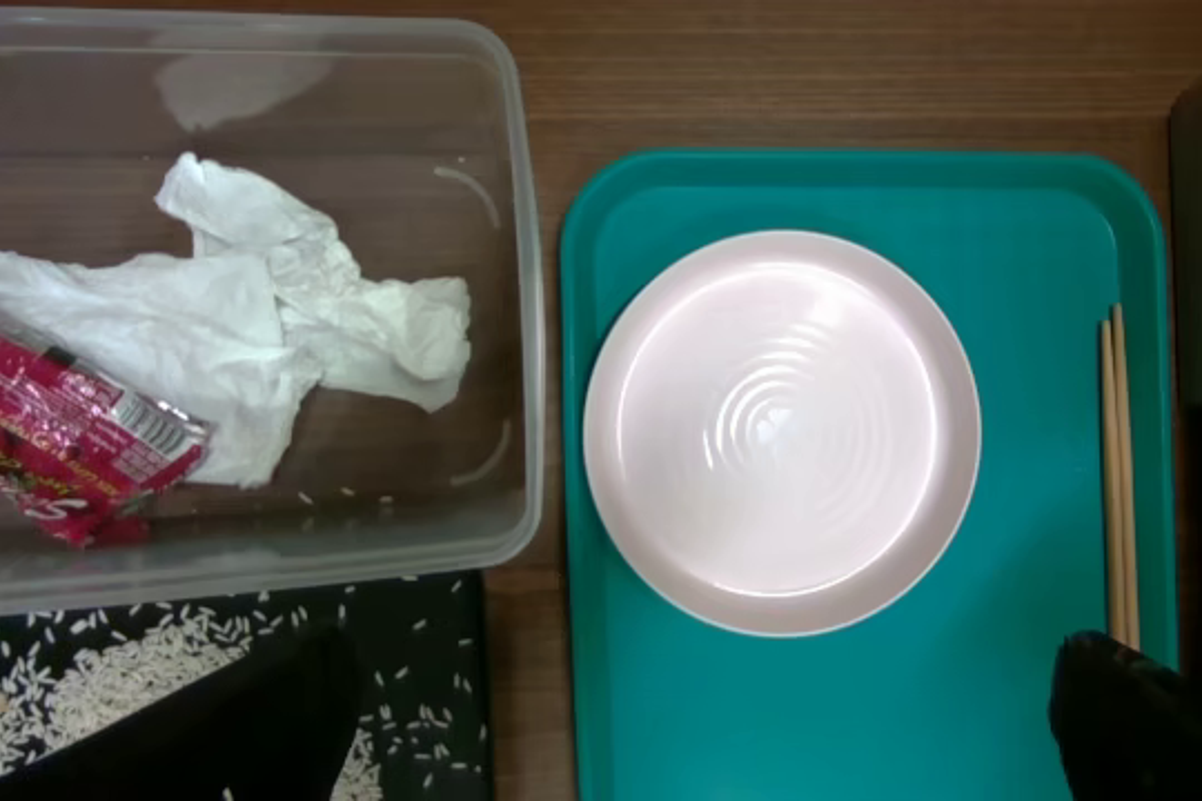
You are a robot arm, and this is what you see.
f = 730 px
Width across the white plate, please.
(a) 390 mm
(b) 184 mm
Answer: b
